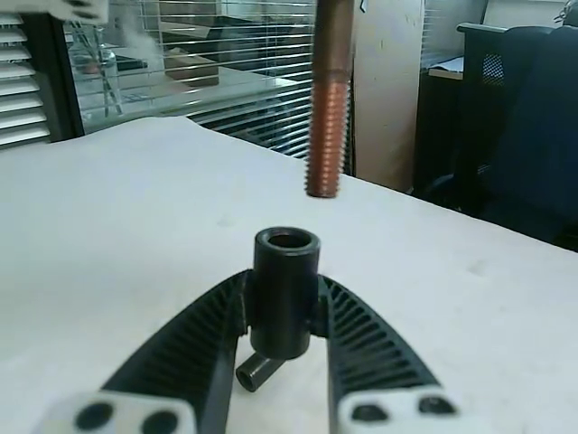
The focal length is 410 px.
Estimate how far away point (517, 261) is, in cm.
41.3
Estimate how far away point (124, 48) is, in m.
0.85
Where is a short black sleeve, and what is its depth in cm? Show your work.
Location: (286, 280)
Edges: (278, 359), (286, 227)
Apparent size = sqrt((286 - 278)^2 + (359 - 227)^2) = 132 px
Actual size ≈ 4.3 cm
Distance = focal length * actual size / apparent size = 410 * 4.3 / 132 = 13.4 cm
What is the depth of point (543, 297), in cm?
36.5
